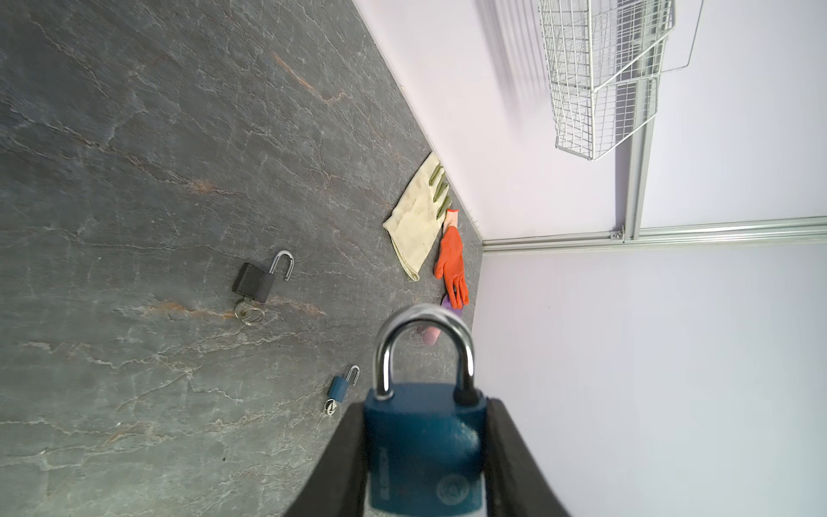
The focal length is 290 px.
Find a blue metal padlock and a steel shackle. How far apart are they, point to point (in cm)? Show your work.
Blue metal padlock: pixel (423, 421), depth ≈ 8.1 cm
Steel shackle: pixel (423, 313), depth ≈ 8.6 cm
Difference in the image plane ≈ 2.7 cm
Depth difference = 8.6 − 8.1 = 0.5 cm
Total distance = √(difference in the image plane² + depth difference²) = √(2.7² + 0.5²) = 2.7 cm
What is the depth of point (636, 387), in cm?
63.9
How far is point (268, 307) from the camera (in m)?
0.309
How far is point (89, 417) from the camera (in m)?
0.198
